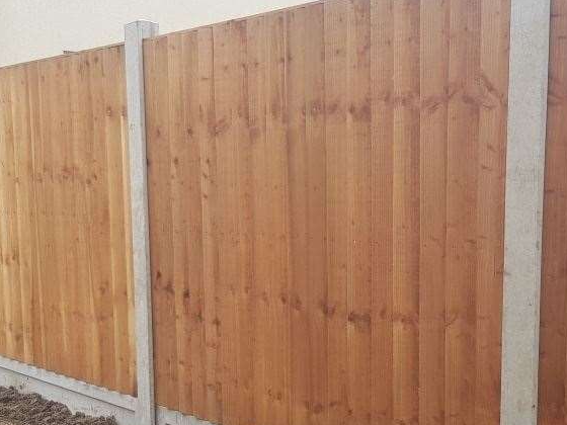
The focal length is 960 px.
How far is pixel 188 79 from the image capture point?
16.8 feet

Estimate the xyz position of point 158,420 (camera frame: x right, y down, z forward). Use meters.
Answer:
(-0.73, 1.21, 5.53)

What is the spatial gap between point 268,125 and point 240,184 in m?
0.37

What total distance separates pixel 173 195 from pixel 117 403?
1.46 metres

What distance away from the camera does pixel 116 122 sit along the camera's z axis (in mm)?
5759

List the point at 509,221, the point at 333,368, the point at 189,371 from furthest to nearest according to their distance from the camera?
the point at 189,371 → the point at 333,368 → the point at 509,221

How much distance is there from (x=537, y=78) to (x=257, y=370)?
2.13 m

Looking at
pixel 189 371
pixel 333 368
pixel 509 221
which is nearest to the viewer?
pixel 509 221

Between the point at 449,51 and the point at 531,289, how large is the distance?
3.18 feet

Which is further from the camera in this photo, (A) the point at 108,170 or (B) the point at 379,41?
(A) the point at 108,170

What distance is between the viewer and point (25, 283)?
6.86 m

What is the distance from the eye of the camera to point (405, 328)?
3.90 meters

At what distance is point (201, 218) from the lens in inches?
201

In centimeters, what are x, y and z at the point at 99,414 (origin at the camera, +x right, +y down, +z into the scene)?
(-118, 130, 613)

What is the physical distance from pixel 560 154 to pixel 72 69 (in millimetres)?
3744

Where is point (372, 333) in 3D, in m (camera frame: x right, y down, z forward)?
(0.38, 0.52, 4.07)

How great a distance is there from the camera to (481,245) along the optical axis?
3539mm

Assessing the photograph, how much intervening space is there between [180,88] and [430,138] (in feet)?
6.10

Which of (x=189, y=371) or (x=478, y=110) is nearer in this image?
(x=478, y=110)

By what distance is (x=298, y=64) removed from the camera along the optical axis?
439 centimetres

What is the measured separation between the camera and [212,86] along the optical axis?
16.3 feet

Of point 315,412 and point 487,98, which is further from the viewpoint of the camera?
point 315,412

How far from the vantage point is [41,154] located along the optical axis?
6571 millimetres
